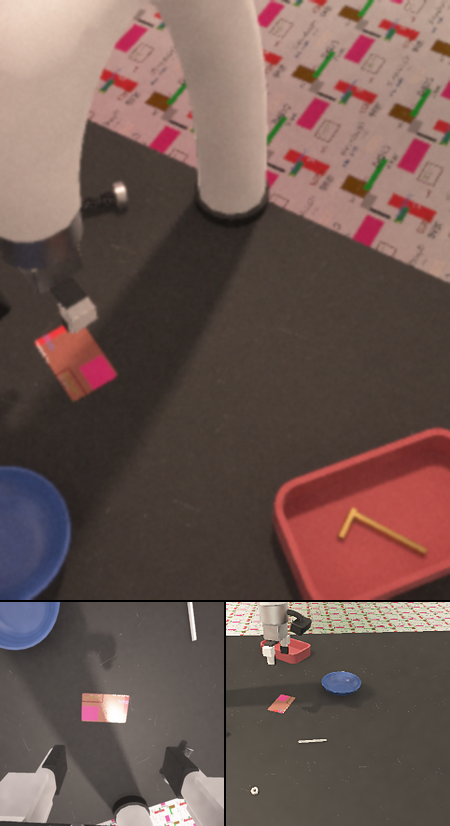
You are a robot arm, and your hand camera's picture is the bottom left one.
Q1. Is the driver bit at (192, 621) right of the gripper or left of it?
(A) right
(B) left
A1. A

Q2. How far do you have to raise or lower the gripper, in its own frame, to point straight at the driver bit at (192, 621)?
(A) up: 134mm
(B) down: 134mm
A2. A

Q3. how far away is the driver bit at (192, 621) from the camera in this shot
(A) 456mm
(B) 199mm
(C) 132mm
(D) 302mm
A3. B

